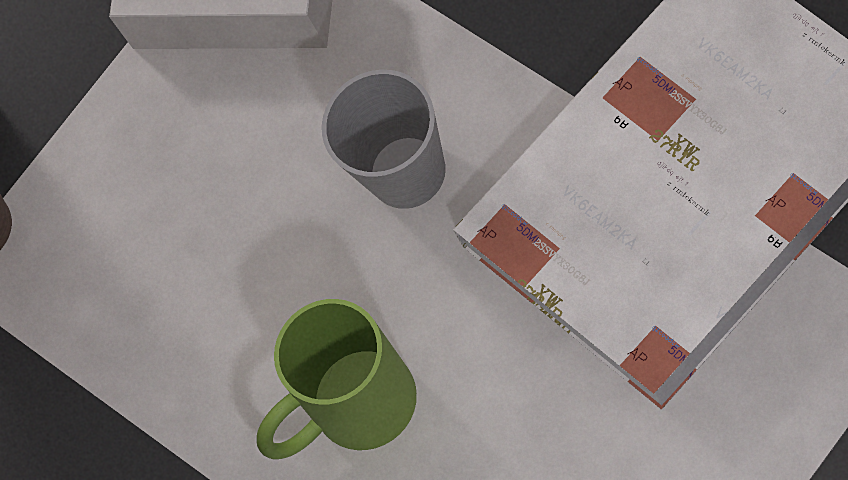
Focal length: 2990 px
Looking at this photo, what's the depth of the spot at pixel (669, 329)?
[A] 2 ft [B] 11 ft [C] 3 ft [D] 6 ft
[D] 6 ft
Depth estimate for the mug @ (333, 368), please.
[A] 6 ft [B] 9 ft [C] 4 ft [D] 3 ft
[A] 6 ft
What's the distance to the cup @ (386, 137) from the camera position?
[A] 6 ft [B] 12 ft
[A] 6 ft
